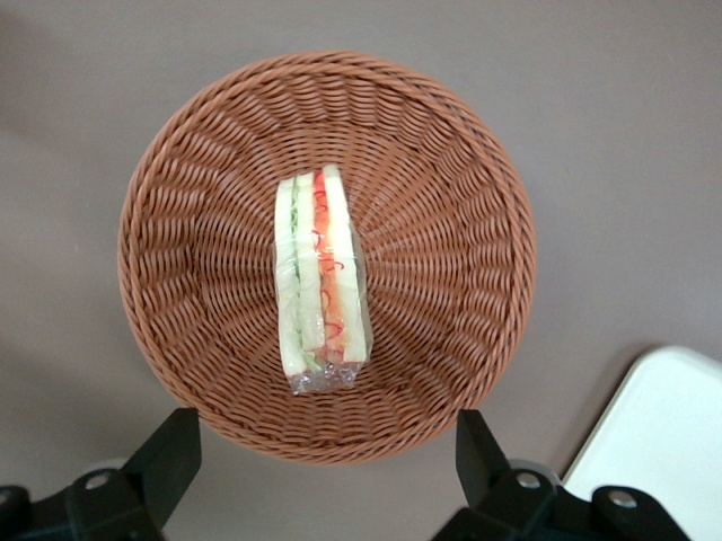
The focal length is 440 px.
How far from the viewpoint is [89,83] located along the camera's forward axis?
0.33 metres

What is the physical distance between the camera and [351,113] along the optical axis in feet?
1.04

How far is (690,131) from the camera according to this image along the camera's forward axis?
34.0cm

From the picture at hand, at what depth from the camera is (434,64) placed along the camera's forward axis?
332 millimetres

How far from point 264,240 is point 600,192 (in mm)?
270

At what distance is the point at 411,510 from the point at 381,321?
0.608 feet

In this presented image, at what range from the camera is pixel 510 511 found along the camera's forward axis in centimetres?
9.3

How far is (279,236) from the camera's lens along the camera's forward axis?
280 millimetres

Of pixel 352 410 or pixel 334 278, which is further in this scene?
pixel 352 410

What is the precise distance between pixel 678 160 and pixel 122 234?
423 millimetres

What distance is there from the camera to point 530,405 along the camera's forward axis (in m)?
0.38

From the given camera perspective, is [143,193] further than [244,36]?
No

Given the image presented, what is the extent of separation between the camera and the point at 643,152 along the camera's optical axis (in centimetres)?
34.3

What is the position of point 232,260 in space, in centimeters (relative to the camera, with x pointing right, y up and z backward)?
(-10.4, 1.2, -34.5)

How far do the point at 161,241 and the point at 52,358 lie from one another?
0.16 m

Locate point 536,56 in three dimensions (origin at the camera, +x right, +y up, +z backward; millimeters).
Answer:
(131, 167, -331)

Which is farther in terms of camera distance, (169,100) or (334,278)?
(169,100)

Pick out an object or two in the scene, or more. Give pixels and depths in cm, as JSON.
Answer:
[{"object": "basket", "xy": [204, 283], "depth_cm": 34.8}, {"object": "sandwich", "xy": [322, 276], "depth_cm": 26.0}]
